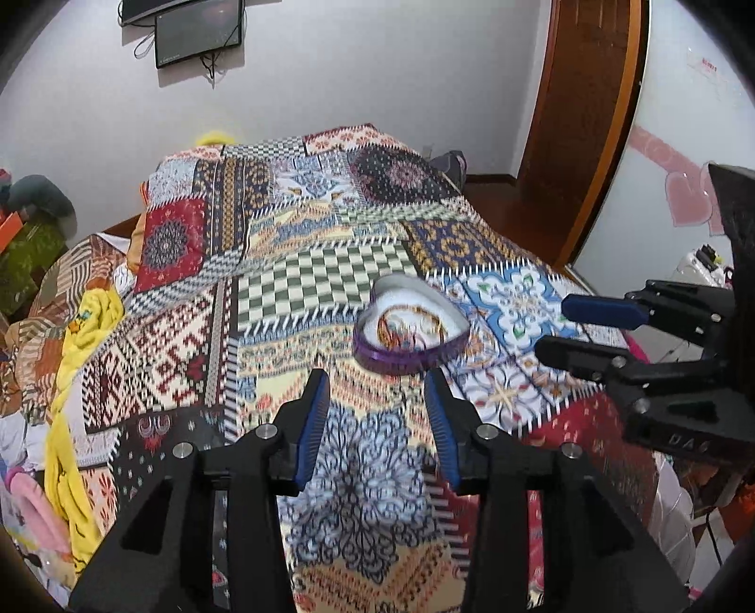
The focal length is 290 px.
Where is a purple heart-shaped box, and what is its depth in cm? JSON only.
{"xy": [410, 352], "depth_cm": 21.8}
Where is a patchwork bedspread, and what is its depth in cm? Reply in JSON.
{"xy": [293, 282], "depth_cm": 29.7}
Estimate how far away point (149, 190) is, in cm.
47.1
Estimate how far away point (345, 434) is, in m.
0.20
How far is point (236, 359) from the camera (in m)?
0.24
